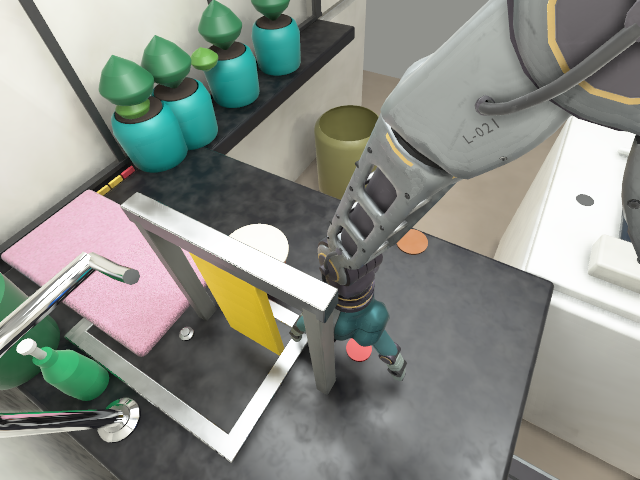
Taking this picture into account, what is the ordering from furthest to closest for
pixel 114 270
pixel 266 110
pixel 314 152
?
pixel 314 152 → pixel 266 110 → pixel 114 270

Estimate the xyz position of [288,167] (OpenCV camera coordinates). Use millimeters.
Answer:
(-210, -483, 2443)

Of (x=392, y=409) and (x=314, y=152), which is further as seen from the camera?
(x=314, y=152)

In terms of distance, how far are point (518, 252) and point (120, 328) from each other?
124.8cm

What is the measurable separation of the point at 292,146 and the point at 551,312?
1782 mm

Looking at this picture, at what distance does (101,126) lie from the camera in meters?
1.21

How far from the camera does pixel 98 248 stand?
1059 mm

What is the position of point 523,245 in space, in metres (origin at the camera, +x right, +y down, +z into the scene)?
(0.683, 0.018, 1.230)

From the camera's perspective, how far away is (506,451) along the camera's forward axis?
733 mm

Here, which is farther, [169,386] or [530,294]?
[530,294]

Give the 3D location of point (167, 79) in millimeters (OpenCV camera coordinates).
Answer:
(-489, -515, 1176)

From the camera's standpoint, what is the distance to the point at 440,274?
3.252 feet

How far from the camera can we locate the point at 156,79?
1173mm

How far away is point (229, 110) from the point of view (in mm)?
1541

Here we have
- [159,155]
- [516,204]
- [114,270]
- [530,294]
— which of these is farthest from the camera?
[516,204]

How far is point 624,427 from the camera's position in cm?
124.4

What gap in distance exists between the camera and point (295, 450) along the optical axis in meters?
0.75

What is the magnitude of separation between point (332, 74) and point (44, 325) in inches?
87.00

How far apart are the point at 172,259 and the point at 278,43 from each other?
47.78 inches

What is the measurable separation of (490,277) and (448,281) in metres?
0.11

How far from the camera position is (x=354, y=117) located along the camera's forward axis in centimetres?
235.5

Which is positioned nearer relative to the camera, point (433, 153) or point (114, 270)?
point (433, 153)

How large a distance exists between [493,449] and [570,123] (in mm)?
1278
